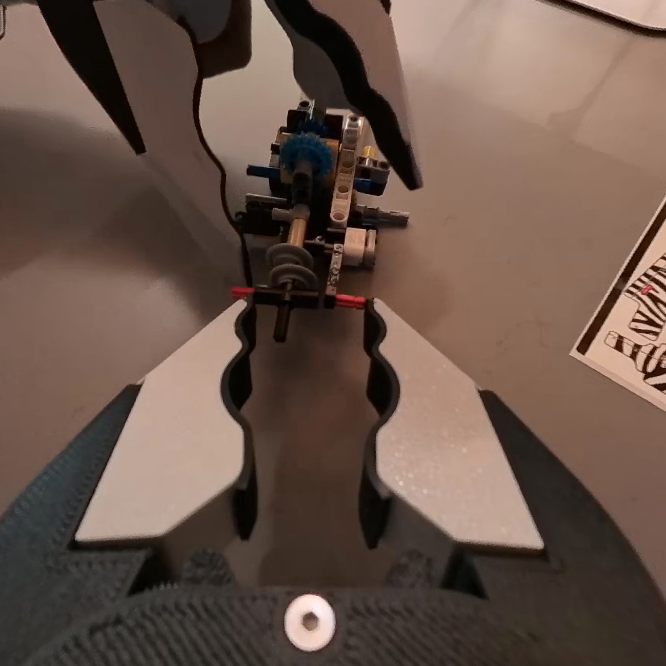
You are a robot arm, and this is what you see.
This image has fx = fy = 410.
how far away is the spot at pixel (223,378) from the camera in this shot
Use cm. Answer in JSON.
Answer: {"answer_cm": 9}
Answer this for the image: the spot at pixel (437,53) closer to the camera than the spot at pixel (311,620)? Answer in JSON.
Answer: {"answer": false}
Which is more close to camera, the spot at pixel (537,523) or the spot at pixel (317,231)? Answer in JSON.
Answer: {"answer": "spot at pixel (537,523)"}
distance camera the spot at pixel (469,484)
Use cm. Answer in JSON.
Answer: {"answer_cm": 7}
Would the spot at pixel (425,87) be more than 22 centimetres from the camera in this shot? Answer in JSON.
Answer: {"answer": true}
